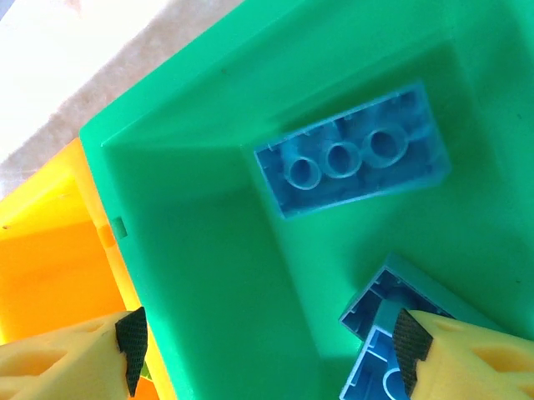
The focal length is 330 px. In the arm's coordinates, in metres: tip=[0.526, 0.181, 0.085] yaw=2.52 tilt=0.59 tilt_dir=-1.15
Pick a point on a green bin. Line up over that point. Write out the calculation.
Green bin: at (245, 289)
Going straight down, the gripper lands at: (342, 258)
Offset right in the picture ~ -0.029 m
Offset up in the picture ~ -0.007 m
Picture right, in the arm's axes = (cos(yaw), sin(yaw)) = (cos(2.52), sin(2.52)) = (-0.813, 0.582)
Picture up, in the arm's axes = (-sin(yaw), cos(yaw)) = (-0.582, -0.813)
Move = offset right * picture right + offset up * picture up = -0.029 * (-0.813, 0.582) + (-0.007) * (-0.582, -0.813) = (0.028, -0.011) m
New position = tip + move = (0.526, 0.181) + (0.028, -0.011) = (0.554, 0.170) m
Distance to move = sqrt(0.028**2 + (-0.011)**2) = 0.030 m
Lined up before the move (within 0.02 m)? 0.030 >= 0.02, so no
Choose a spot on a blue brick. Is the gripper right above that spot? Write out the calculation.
Blue brick: at (380, 147)
Going straight down, the gripper lands at: (342, 258)
Offset right in the picture ~ 0.019 m
Offset up in the picture ~ 0.051 m
Picture right, in the arm's axes = (cos(yaw), sin(yaw)) = (cos(2.52), sin(2.52)) = (-0.813, 0.582)
Picture up, in the arm's axes = (-sin(yaw), cos(yaw)) = (-0.582, -0.813)
Move = offset right * picture right + offset up * picture up = 0.019 * (-0.813, 0.582) + 0.051 * (-0.582, -0.813) = (-0.045, -0.030) m
New position = tip + move = (0.526, 0.181) + (-0.045, -0.030) = (0.481, 0.151) m
Distance to move = sqrt((-0.045)**2 + (-0.030)**2) = 0.054 m
Lined up (within 0.02 m)? 0.054 >= 0.02, so no
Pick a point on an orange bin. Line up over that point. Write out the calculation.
Orange bin: at (63, 274)
Going straight down, the gripper lands at: (342, 258)
Offset right in the picture ~ -0.156 m
Offset up in the picture ~ -0.023 m
Picture right, in the arm's axes = (cos(yaw), sin(yaw)) = (cos(2.52), sin(2.52)) = (-0.813, 0.582)
Picture up, in the arm's axes = (-sin(yaw), cos(yaw)) = (-0.582, -0.813)
Move = offset right * picture right + offset up * picture up = -0.156 * (-0.813, 0.582) + (-0.023) * (-0.582, -0.813) = (0.140, -0.072) m
New position = tip + move = (0.526, 0.181) + (0.140, -0.072) = (0.666, 0.109) m
Distance to move = sqrt(0.140**2 + (-0.072)**2) = 0.157 m
Lined up before the move (within 0.02 m)? 0.157 >= 0.02, so no
